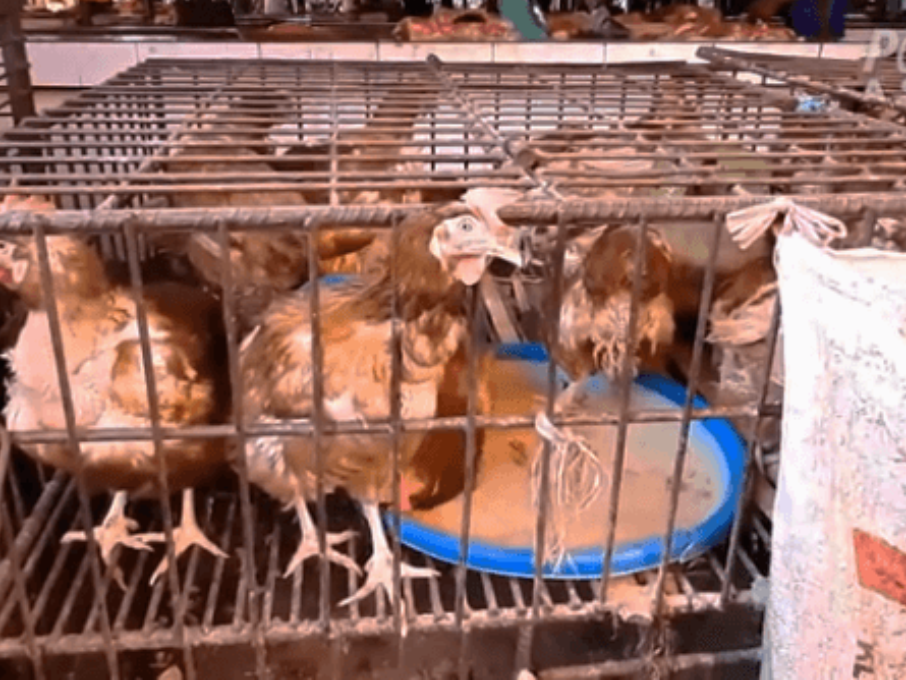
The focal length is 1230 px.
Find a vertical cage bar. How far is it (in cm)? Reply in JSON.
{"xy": [689, 410], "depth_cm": 100.2}
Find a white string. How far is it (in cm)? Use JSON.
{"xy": [564, 483], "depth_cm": 114.0}
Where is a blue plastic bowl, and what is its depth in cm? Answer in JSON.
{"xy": [626, 554], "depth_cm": 112.2}
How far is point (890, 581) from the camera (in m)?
0.881
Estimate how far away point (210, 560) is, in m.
1.246
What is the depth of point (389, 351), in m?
1.085
